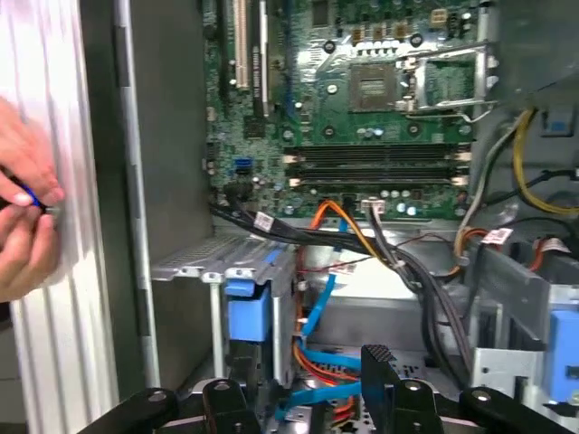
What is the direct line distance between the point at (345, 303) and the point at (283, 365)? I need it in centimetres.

14.2 centimetres.

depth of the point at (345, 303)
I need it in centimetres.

37.5 centimetres.

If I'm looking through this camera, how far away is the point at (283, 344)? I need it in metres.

0.246 metres.

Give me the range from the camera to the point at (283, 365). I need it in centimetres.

24.9 centimetres.

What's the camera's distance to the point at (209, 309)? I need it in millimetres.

373 millimetres.

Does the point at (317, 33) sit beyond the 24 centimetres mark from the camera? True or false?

True.

